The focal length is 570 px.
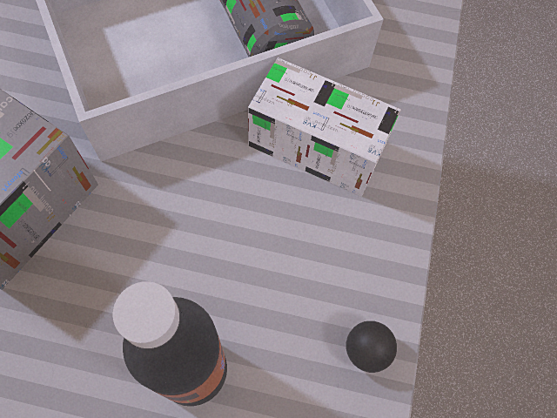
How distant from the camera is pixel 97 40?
61.3 cm

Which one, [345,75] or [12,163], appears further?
[345,75]

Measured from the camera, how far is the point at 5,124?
0.464 meters

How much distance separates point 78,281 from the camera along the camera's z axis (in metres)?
0.514

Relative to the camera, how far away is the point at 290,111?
50.6cm

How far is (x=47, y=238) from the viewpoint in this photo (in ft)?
1.722

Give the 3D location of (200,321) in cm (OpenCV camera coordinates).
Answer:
(-4.8, 6.9, 34.7)

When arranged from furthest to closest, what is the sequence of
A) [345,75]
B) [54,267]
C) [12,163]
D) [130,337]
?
[345,75] → [54,267] → [12,163] → [130,337]

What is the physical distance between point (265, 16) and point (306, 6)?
0.114 metres

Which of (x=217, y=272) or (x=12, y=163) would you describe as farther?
(x=217, y=272)

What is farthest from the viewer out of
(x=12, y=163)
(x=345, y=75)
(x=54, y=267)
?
(x=345, y=75)

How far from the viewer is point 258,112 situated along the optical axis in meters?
0.508

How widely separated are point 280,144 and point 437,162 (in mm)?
163

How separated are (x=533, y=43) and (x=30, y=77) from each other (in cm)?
148.1

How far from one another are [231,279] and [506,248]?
3.475ft

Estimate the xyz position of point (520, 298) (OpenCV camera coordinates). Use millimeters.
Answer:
(575, 211, 1345)

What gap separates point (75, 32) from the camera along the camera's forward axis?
0.616 meters

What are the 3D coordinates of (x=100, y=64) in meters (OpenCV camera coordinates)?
(-0.189, -0.154, 0.602)

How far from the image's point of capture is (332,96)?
0.514 meters

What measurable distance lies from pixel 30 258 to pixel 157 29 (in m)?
0.280

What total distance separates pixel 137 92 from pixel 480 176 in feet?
3.618

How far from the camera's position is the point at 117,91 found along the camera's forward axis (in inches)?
23.21

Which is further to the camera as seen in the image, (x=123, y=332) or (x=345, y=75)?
(x=345, y=75)
